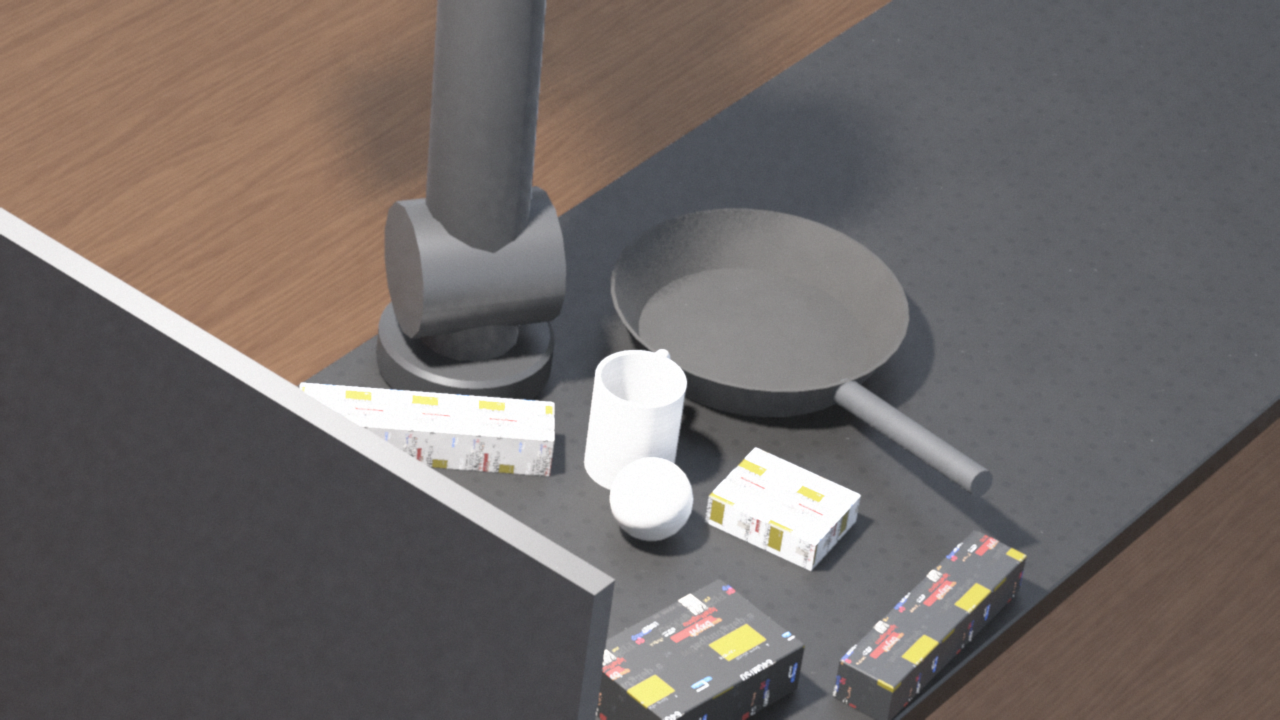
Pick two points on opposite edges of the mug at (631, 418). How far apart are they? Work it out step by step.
Actual size: about 6.7 cm
Opposite edges: (591, 413), (679, 425)
Size in pixels = sqrt((679 - 591)^2 + (425 - 413)^2) = 89 px
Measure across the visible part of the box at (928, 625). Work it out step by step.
Actual size: about 5.6 cm
Opposite edges: (902, 599), (956, 653)
Size in pixels = sqrt((956 - 902)^2 + (653 - 599)^2) = 76 px
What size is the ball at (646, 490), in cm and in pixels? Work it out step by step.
Actual size: about 6.1 cm
Opposite edges: (633, 462), (669, 535)
Size in pixels = sqrt((669 - 633)^2 + (535 - 462)^2) = 81 px
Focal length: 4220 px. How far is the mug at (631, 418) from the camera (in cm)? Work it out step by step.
Depth = focal length * actual size / size in pixels = 4220 * 6.7 / 89 = 317.7 cm
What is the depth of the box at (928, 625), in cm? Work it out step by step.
Depth = focal length * actual size / size in pixels = 4220 * 5.6 / 76 = 310.9 cm
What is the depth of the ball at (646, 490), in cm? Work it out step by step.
Depth = focal length * actual size / size in pixels = 4220 * 6.1 / 81 = 317.8 cm
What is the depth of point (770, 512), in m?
3.183
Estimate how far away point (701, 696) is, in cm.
298.7
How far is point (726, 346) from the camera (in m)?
3.377
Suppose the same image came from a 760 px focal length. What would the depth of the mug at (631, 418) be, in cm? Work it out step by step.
Depth = focal length * actual size / size in pixels = 760 * 6.7 / 89 = 57.2 cm
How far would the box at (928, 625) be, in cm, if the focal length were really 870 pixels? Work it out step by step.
Depth = focal length * actual size / size in pixels = 870 * 5.6 / 76 = 64.1 cm
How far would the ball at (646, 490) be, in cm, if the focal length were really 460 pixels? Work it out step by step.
Depth = focal length * actual size / size in pixels = 460 * 6.1 / 81 = 34.6 cm
